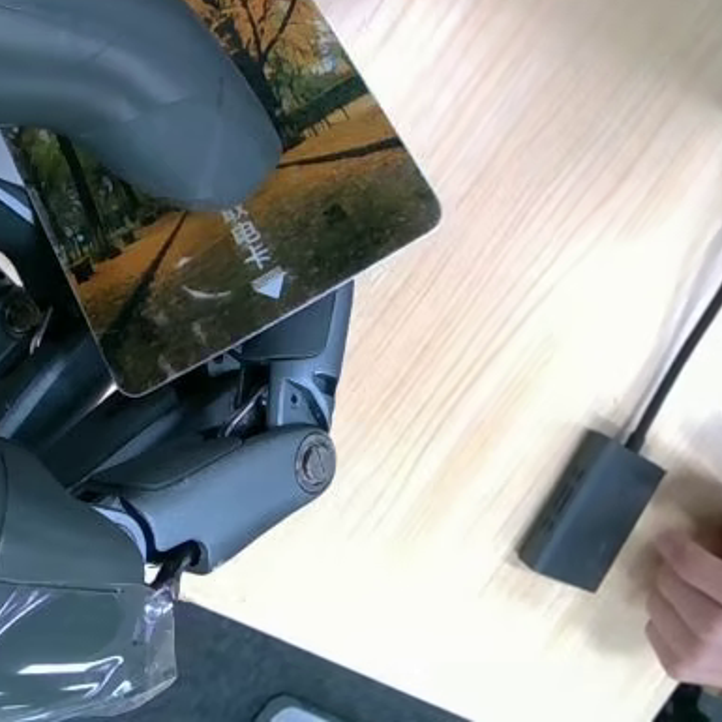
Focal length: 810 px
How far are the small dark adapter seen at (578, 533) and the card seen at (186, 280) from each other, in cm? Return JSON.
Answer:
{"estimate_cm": 31.0}
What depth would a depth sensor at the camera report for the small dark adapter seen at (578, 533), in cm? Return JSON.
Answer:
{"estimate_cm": 36.8}
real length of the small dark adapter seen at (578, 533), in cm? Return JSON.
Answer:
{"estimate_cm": 6.9}
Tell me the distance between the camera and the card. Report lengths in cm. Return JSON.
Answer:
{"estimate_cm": 12.7}
